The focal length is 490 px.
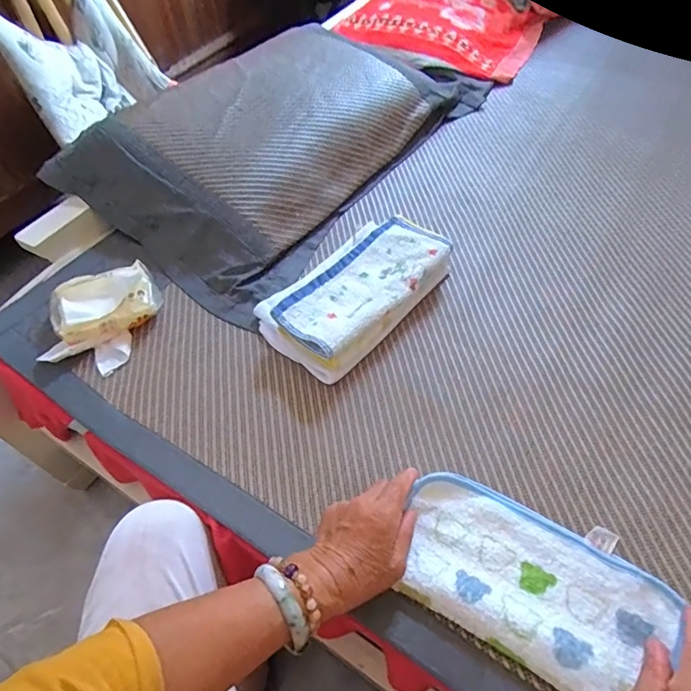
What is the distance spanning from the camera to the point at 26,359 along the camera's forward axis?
2.139ft

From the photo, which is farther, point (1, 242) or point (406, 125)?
point (1, 242)

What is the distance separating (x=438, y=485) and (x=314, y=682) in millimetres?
511

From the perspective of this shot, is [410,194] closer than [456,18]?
Yes

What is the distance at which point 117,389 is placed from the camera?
61.2 cm

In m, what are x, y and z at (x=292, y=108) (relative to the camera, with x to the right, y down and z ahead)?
(-0.087, -0.390, 0.809)

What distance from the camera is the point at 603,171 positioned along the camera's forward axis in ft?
2.731

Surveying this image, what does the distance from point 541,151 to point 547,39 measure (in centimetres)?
48.7

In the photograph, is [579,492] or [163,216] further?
[163,216]

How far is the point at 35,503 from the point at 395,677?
2.788ft

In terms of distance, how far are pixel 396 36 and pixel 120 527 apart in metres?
1.082

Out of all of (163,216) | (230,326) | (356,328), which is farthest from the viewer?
(163,216)

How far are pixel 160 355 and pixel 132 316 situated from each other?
6.4cm

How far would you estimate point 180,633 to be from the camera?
33.5cm

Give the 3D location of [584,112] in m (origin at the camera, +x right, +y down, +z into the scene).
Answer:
(0.453, -0.442, 0.931)

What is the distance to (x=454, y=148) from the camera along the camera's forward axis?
35.69 inches

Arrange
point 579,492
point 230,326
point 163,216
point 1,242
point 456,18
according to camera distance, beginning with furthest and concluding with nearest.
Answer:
point 1,242, point 456,18, point 163,216, point 230,326, point 579,492

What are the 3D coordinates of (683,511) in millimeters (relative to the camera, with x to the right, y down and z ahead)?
(334, 164, 484)

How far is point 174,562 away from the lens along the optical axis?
467 mm

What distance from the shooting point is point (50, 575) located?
3.015ft

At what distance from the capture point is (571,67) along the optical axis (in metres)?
1.061

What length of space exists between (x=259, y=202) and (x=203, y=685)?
586mm

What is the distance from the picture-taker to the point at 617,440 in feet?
1.760
